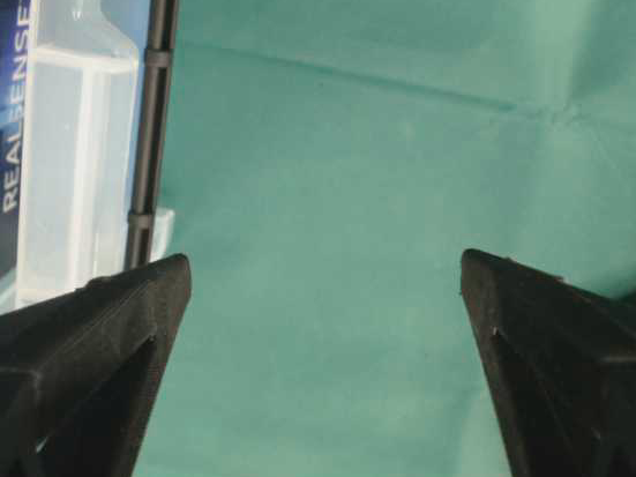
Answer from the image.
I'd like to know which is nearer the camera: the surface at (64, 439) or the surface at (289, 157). surface at (64, 439)
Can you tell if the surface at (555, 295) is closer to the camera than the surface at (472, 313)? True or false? True.
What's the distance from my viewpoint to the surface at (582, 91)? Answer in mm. 351
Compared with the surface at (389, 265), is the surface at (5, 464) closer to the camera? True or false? True.
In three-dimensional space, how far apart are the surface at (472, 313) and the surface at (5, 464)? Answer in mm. 93
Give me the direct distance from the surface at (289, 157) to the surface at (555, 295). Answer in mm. 262
